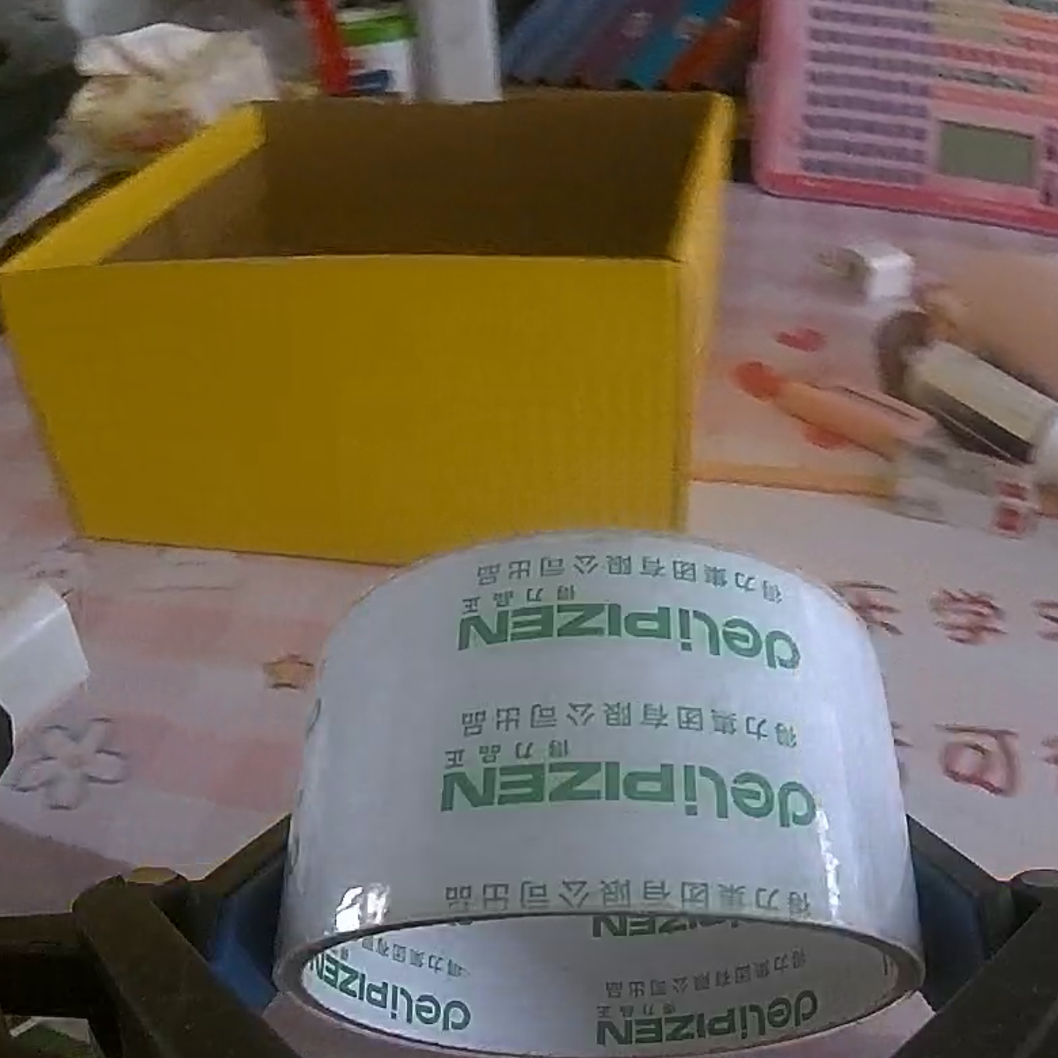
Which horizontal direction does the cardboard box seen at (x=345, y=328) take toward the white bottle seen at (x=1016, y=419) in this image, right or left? Right.
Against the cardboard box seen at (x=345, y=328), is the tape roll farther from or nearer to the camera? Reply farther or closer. Closer.
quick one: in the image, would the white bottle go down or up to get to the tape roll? Down.
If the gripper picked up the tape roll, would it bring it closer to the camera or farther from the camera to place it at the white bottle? Farther.
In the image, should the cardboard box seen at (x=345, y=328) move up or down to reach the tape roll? Down.
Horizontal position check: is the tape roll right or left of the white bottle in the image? Left.
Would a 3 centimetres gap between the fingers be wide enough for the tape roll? Nope.
